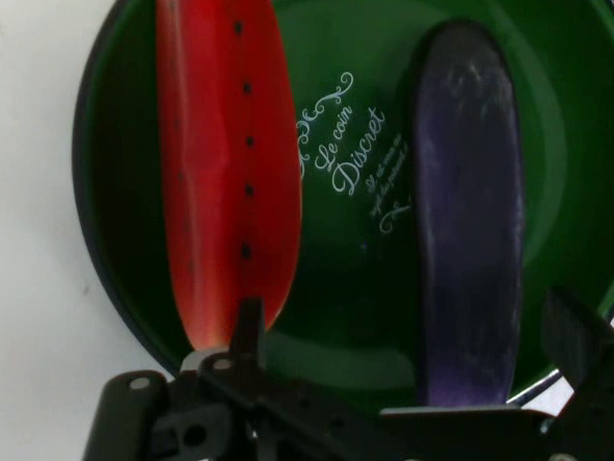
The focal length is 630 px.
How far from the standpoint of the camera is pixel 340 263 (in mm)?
270

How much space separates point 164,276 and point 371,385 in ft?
0.32

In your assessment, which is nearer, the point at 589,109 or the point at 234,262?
the point at 234,262

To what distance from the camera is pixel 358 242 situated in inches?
10.64

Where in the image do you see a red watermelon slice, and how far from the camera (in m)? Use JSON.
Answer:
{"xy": [224, 163], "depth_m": 0.200}

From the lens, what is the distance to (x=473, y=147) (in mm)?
226

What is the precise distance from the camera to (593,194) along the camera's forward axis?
25.3 cm

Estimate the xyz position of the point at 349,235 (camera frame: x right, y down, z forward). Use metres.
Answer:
(0.018, 0.002, 0.270)

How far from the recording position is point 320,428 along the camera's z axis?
0.11 m

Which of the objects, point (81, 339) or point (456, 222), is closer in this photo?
point (456, 222)

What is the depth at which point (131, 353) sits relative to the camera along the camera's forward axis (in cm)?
27.1

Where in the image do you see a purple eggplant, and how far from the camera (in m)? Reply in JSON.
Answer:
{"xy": [470, 215], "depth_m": 0.224}

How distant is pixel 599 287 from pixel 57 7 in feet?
0.82

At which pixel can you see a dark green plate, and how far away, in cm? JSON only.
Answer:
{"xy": [349, 69], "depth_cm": 27.2}

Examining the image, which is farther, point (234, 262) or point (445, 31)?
point (445, 31)

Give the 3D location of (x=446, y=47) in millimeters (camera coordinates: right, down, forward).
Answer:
(52, -68, 236)

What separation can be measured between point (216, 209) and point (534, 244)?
5.53 inches

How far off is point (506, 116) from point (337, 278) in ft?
0.31

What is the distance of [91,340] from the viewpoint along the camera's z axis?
27.1 centimetres

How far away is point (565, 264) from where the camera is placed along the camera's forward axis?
10.12 inches
